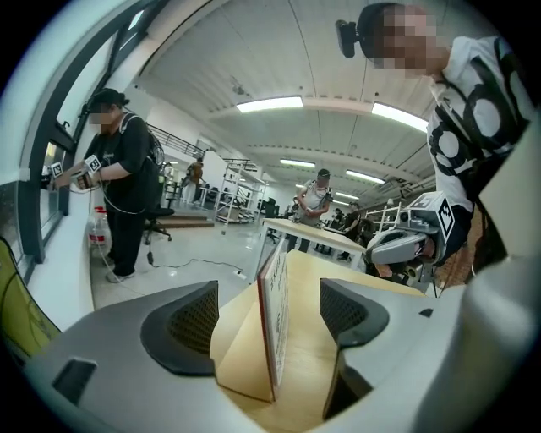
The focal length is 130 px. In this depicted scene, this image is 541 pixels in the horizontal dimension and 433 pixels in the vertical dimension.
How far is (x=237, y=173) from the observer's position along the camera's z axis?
12.677 ft

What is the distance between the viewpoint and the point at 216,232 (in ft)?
9.230

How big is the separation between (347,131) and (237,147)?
3378 mm

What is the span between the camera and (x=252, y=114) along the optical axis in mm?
2431

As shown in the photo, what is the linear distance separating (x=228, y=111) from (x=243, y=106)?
0.834 metres

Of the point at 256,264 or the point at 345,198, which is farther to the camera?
the point at 345,198

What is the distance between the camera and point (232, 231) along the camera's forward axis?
10.806ft

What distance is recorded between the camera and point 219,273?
1.352 m

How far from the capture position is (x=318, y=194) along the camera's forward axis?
1986 mm

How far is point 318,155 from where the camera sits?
3467 millimetres

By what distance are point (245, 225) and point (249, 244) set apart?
6.686 ft

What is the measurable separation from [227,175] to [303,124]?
110.59 inches

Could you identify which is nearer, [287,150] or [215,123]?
[215,123]

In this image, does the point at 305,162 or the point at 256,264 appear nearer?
the point at 256,264

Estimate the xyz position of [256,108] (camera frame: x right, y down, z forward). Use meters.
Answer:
(-0.221, -1.936, 1.800)

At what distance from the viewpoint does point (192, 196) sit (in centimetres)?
403.9

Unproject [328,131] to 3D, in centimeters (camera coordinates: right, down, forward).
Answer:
(132.5, -199.3, 238.6)

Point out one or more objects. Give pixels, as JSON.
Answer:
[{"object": "card stand", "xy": [275, 314]}]
